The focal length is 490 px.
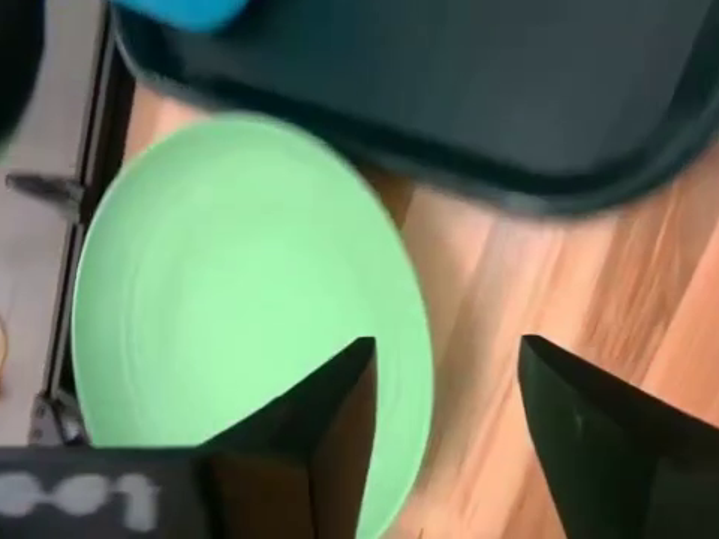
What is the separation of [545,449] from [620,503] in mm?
25

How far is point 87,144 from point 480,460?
0.332 meters

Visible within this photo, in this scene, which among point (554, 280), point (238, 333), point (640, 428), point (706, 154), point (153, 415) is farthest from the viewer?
point (153, 415)

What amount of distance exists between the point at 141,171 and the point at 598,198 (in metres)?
0.255

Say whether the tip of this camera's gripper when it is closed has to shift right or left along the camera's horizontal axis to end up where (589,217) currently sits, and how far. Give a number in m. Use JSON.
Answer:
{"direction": "right", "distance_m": 0.072}

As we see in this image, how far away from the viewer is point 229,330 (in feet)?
1.059

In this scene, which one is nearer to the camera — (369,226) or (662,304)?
(662,304)

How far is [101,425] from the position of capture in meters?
0.335

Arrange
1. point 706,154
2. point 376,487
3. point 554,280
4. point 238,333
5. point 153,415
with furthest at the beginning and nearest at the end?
point 153,415, point 238,333, point 376,487, point 554,280, point 706,154

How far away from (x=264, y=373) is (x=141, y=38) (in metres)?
0.229

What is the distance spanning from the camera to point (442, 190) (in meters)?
0.220

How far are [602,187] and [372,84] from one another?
13.0cm

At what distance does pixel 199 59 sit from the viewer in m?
0.315

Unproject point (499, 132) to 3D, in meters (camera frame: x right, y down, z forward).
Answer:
(0.066, -0.064, 0.222)

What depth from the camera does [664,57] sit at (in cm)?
18.4

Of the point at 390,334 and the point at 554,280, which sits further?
the point at 390,334

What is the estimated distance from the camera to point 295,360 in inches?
11.67

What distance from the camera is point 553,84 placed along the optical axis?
20.7cm

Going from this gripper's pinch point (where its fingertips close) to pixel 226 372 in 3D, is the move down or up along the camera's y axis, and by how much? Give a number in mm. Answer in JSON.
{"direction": "down", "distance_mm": 47}

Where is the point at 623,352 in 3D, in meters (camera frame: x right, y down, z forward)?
(0.117, 0.037, 0.203)

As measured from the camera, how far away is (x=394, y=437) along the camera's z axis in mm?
243

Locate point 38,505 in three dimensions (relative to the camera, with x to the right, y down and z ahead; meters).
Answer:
(-0.024, 0.018, 0.038)

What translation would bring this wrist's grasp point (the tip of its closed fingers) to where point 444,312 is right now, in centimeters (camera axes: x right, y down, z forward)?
(2.3, 0.2, 13.8)

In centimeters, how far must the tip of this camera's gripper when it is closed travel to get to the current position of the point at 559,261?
13.0

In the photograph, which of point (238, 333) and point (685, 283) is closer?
point (685, 283)

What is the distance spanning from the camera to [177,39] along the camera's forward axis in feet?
1.061

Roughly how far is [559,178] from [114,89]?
0.304 m
